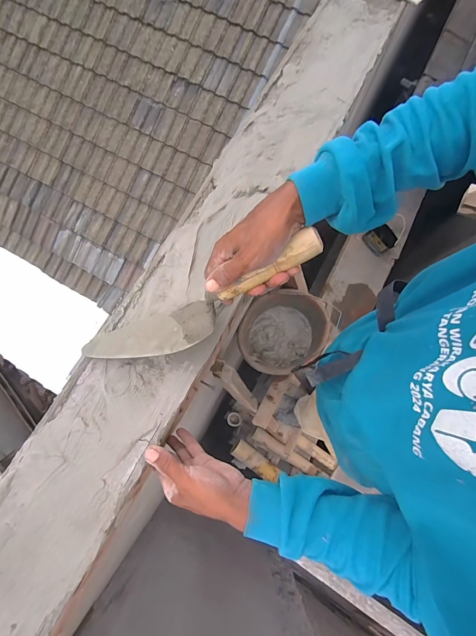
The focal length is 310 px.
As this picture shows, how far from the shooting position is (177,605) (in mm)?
1098

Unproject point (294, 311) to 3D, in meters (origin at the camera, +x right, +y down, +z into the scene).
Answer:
(0.165, -0.018, 0.918)

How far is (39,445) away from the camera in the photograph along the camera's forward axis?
393 mm

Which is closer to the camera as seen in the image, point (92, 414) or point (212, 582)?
point (92, 414)

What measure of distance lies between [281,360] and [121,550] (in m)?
0.960

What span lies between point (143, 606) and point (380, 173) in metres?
1.352

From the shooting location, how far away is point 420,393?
0.915 feet

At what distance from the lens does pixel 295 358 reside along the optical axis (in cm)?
88.6

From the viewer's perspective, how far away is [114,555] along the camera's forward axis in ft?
3.739

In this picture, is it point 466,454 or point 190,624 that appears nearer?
point 466,454

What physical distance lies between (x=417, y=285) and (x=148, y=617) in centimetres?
124.4

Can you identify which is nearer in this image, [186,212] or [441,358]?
[441,358]

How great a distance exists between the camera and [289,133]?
1.708 feet

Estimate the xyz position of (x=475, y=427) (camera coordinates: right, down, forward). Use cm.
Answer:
(16.2, 7.4, 21.5)

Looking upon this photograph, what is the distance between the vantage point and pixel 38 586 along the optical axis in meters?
0.357

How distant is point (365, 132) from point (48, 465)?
507 millimetres

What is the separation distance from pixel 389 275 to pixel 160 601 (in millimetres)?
2084

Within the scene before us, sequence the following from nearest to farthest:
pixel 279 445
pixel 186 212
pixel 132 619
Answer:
pixel 186 212 < pixel 132 619 < pixel 279 445

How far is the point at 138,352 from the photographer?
0.379 m

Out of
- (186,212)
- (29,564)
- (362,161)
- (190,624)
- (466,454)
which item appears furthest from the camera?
(190,624)

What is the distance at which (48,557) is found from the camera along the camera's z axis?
1.196 ft

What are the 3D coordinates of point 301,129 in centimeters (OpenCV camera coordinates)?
(10.7, -31.6, 52.6)

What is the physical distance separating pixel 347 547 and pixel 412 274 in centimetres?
227.5
